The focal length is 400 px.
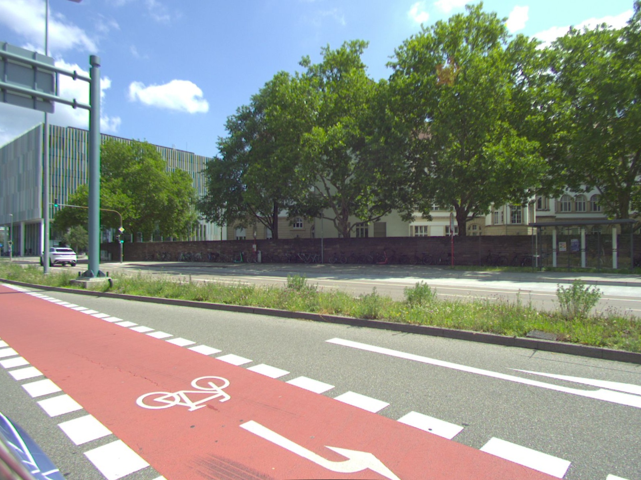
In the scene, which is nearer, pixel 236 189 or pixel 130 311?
pixel 130 311

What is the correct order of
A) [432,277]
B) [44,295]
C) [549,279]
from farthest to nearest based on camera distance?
[432,277] → [549,279] → [44,295]

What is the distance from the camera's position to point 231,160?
36445 mm

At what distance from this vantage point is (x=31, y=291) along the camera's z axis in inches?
537

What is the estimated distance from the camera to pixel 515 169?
22.2m

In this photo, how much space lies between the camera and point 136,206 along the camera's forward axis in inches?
2192

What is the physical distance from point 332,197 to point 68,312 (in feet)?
94.0

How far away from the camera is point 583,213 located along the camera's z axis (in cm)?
5976

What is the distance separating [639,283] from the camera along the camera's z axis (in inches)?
591

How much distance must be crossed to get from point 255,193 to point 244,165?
213 inches

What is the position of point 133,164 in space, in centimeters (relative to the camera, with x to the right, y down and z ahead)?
(-2440, -960, 5309)

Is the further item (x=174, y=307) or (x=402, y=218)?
(x=402, y=218)

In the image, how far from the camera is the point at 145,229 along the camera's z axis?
5485cm

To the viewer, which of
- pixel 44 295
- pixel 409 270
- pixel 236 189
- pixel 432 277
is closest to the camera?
pixel 44 295

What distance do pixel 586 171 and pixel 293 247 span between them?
23.7m

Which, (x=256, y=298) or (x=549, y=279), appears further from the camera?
(x=549, y=279)

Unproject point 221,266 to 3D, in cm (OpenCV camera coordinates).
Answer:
(-920, 237, 3768)

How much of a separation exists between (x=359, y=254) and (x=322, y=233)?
490 inches

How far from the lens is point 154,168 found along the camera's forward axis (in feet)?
170

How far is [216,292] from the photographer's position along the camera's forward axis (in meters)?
10.8

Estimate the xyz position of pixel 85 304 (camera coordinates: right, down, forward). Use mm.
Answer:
(-5907, 1568, 10290)

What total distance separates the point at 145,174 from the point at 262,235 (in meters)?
17.5

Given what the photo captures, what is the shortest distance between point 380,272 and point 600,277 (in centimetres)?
1133
